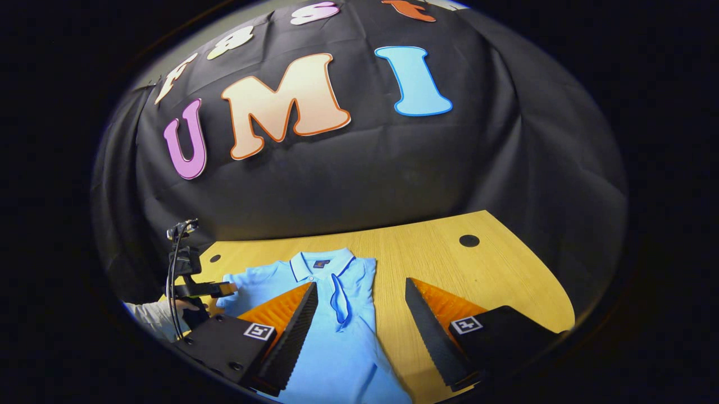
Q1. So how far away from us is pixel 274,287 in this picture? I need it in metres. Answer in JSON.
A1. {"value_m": 0.342}

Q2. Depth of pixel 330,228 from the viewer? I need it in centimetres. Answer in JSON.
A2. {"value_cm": 54.4}

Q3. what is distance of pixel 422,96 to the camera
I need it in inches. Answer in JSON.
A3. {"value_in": 14.6}

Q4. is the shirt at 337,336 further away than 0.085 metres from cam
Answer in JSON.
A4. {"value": true}

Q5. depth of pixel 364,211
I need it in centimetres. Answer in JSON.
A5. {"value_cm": 51.6}

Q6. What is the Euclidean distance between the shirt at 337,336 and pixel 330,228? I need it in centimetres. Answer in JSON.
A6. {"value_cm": 37.2}

